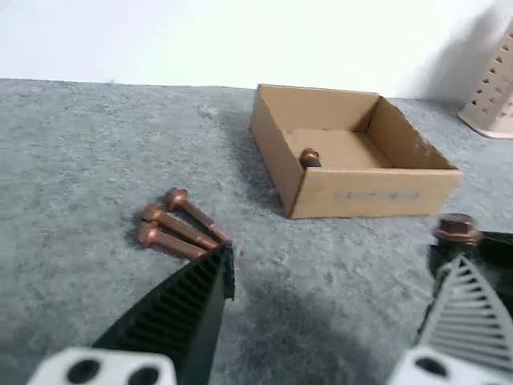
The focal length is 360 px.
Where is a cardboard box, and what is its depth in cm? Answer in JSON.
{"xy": [381, 170], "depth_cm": 29.2}
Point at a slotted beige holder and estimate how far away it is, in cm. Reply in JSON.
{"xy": [489, 111], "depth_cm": 53.7}
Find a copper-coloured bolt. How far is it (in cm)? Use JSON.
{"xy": [154, 212], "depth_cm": 26.3}
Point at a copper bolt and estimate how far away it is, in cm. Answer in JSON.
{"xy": [148, 234], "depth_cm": 24.8}
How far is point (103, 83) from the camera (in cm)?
43.2
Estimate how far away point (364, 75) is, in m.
0.549
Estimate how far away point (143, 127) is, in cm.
37.5
